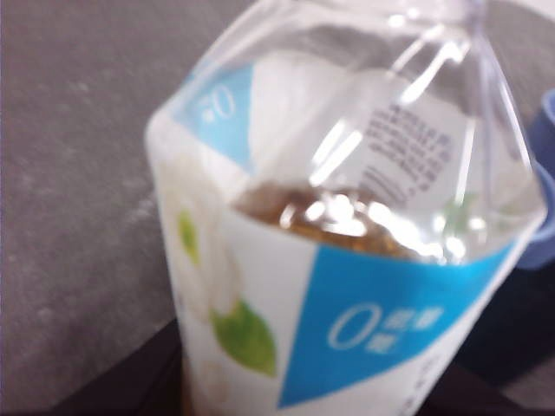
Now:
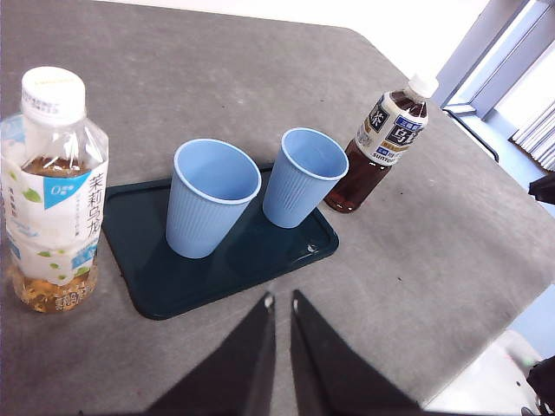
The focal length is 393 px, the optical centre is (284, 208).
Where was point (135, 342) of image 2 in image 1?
out of view
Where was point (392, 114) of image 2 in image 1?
out of view
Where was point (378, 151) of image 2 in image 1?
out of view
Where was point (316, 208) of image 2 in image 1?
out of view
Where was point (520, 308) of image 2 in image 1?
out of view
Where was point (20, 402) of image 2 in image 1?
out of view
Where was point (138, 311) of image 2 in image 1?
out of view
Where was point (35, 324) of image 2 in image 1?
out of view
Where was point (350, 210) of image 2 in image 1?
out of view
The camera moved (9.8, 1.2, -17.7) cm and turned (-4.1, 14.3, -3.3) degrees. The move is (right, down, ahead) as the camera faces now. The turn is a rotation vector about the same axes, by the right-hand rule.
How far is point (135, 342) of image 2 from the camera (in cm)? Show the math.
Same point in image 1: out of view, so can't triangulate
Depth by eye ≈ 35.0 cm
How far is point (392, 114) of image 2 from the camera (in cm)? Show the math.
Same point in image 1: out of view, so can't triangulate
Depth by eye ≈ 45.8 cm
